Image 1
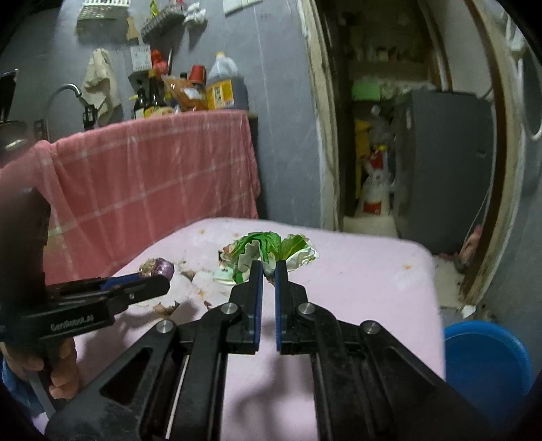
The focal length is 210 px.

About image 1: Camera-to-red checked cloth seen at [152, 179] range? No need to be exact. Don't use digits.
fourteen inches
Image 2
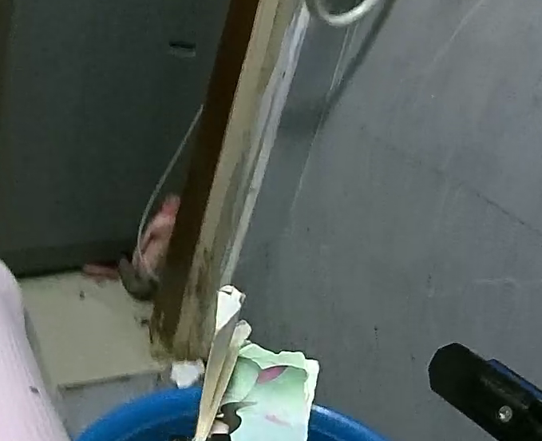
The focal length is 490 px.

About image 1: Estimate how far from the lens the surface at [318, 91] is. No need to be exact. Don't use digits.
twenty-one inches
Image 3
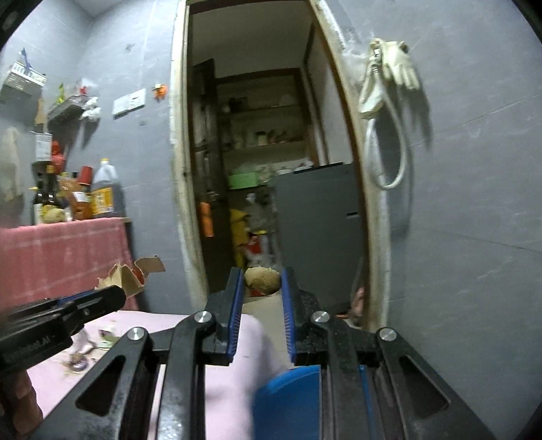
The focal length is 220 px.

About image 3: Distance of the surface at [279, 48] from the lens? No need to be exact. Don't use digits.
sixty-one inches
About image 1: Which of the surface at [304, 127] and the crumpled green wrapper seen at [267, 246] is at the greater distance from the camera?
the surface at [304, 127]
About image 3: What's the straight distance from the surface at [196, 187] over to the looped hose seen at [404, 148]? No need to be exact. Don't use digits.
thirty-one inches
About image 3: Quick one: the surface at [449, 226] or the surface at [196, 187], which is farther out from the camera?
the surface at [196, 187]
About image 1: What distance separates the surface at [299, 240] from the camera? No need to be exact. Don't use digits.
five inches
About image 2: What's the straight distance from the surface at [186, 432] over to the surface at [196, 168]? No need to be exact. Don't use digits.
twenty-four inches
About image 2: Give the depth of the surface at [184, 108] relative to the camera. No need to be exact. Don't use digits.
forty-four inches
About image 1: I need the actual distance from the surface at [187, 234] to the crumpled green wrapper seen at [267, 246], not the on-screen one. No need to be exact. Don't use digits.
eleven inches
